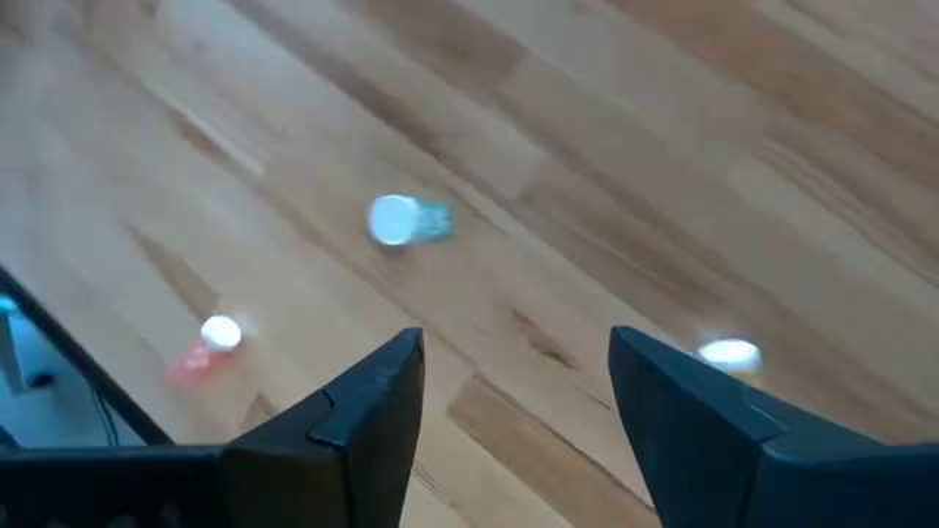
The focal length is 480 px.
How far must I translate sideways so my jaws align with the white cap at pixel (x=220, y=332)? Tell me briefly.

20.1cm left or so.

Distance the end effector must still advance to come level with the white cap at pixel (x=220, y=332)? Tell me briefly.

About 21.1cm along the axis.

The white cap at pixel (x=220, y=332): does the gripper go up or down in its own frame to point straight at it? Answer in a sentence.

You'd move down.

